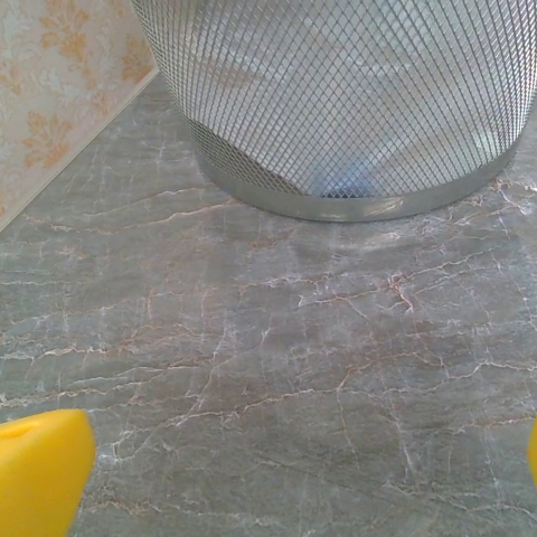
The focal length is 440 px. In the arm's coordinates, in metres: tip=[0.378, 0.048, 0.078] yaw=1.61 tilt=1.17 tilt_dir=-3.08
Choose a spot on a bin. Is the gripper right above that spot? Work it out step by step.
Bin: at (355, 102)
Spot straight below the gripper: (323, 509)
Gap right in the picture ≈ 0.020 m
Gap up in the picture ≈ 0.140 m
Picture right, in the arm's axes = (cos(yaw), sin(yaw)) = (cos(1.61), sin(1.61)) = (-0.039, 0.999)
Picture up, in the arm's axes = (-sin(yaw), cos(yaw)) = (-0.999, -0.039)
Move = gap right × picture right + gap up × picture up = 0.020 × (-0.039, 0.999) + 0.140 × (-0.999, -0.039) = (-0.141, 0.015) m
Goal = tip + move = (0.378, 0.048) + (-0.141, 0.015) = (0.237, 0.063) m
Distance to move = √((-0.141)² + 0.015²) = 0.142 m
Lined up (within 0.02 m)? 0.142 ≥ 0.02, so no
